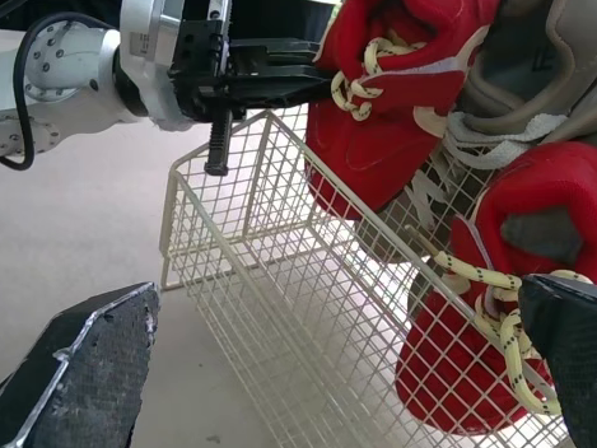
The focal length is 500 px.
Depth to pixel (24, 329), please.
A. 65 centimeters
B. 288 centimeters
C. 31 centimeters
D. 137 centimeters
C
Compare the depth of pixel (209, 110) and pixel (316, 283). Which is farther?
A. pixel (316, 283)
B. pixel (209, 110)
A
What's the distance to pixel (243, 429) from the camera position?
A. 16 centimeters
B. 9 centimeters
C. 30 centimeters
C
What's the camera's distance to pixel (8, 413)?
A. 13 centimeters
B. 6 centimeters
B
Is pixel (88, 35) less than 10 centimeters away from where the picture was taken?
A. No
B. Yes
A
